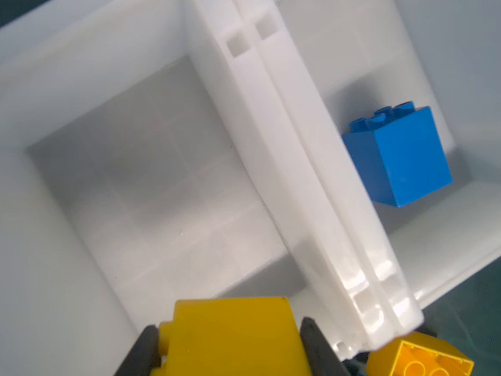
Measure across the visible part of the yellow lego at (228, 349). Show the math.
Real size ~ 4.0 cm
Edges: (158, 349), (304, 349)
Size in the image = 304 - 158 = 146 px
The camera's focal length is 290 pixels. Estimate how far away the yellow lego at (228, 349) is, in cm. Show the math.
Distance from the camera = focal length * real size / size in the image = 290 * 4.0 / 146 = 7.9 cm
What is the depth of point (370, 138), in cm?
14.7
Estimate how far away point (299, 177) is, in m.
0.095
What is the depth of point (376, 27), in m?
0.170
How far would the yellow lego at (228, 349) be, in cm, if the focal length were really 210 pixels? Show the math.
Distance from the camera = focal length * real size / size in the image = 210 * 4.0 / 146 = 5.8 cm
